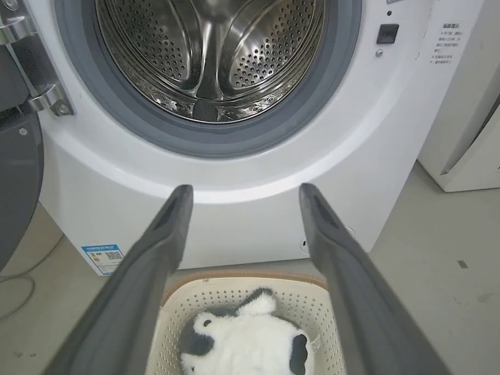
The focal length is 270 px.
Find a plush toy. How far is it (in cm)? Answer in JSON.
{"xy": [243, 345], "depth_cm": 39.6}
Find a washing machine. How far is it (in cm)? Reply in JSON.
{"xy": [99, 94], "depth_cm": 33.8}
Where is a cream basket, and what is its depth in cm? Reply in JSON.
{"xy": [211, 289], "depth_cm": 46.3}
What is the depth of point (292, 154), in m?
0.425
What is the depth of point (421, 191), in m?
0.788
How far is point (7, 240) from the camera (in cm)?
32.4
